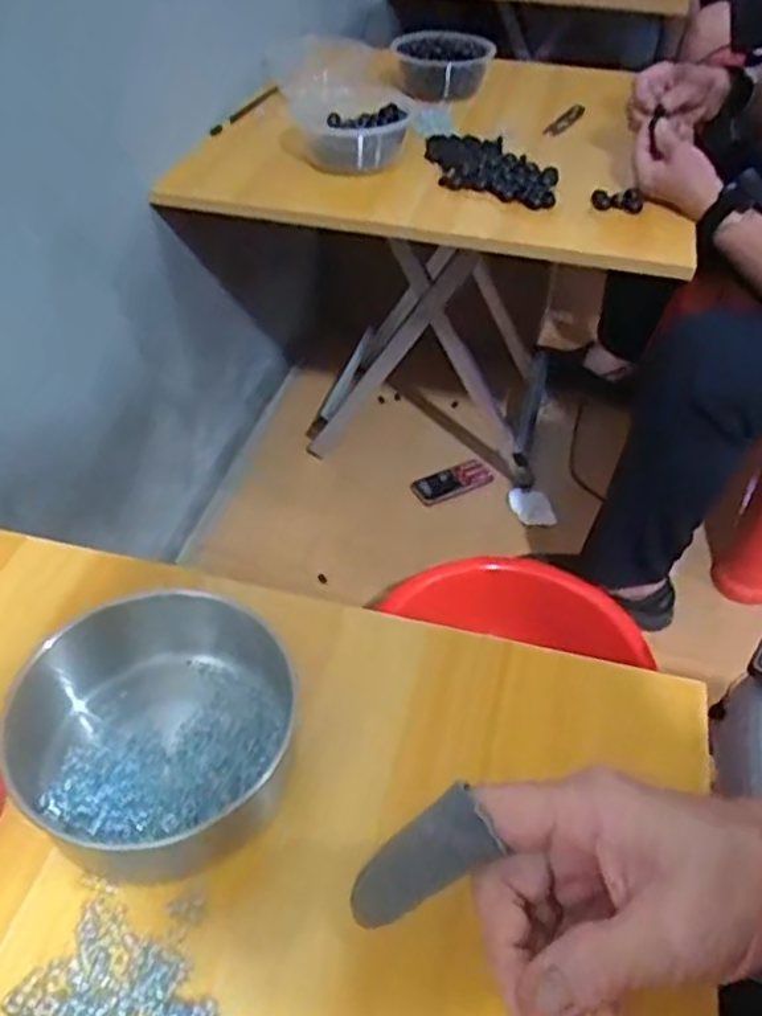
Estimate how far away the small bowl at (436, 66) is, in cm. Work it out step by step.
Edges: (390, 49), (495, 49)
Physical size ≈ 14.8 cm
Size in the image = 495 - 390 = 105 px
Focal length ≈ 800 px
Depth = focal length × physical size / size in the image = 800 × 14.8 / 105 = 112.8 cm
